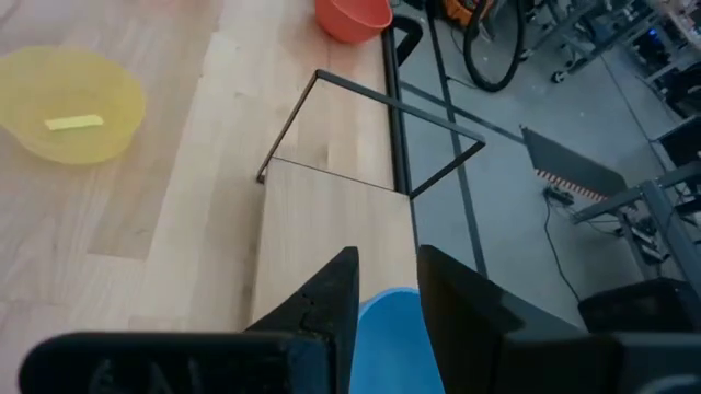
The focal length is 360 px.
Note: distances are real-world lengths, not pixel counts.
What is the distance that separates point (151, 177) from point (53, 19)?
0.712ft

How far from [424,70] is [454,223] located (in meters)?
1.09

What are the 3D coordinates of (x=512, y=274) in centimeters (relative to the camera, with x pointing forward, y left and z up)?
(188.3, -85.6, -40.1)

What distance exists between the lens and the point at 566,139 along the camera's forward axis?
2918 millimetres

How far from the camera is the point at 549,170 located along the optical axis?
253.7 cm

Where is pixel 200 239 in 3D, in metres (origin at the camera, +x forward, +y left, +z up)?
(0.370, 0.158, -0.042)

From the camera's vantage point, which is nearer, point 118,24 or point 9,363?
point 9,363

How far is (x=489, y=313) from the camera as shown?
0.210 feet

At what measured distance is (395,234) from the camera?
0.45 m

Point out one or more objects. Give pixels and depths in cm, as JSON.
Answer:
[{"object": "blue bowl", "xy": [390, 327], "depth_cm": 28.2}]

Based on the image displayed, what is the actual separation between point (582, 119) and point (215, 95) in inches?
145.56

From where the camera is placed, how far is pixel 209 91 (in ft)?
1.49

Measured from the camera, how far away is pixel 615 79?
4362 millimetres

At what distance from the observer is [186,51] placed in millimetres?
461

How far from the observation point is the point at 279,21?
0.58 m

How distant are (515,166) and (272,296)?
2357mm

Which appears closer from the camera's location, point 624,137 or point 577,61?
point 577,61

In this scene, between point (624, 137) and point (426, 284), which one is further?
point (624, 137)
